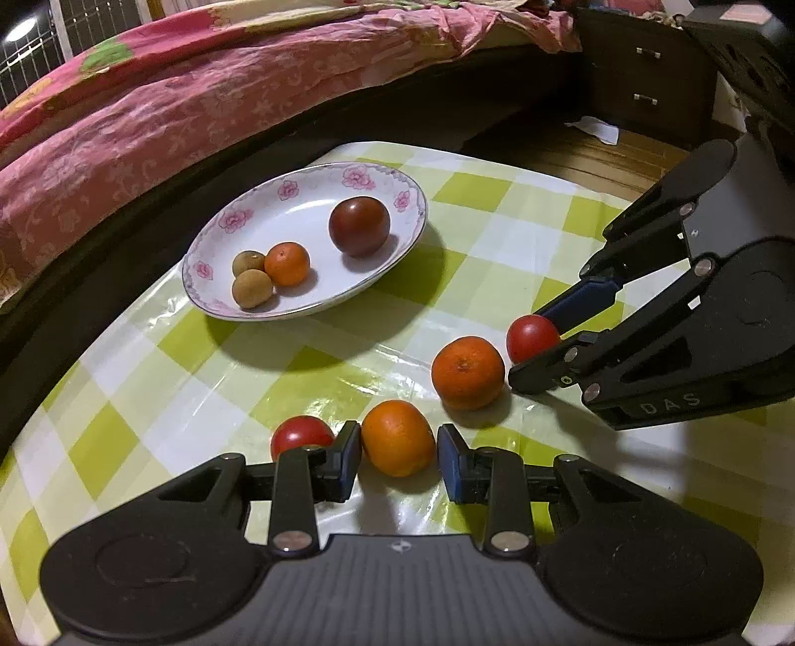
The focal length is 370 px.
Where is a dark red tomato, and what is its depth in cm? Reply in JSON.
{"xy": [358, 226], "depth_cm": 22.4}
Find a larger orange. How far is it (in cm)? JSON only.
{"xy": [467, 371], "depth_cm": 15.9}
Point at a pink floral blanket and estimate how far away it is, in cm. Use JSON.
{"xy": [174, 109], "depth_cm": 23.3}
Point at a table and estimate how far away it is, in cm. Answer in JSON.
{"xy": [497, 238], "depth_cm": 25.4}
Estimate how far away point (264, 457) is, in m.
0.170
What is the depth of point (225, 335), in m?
0.229
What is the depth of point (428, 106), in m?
0.476
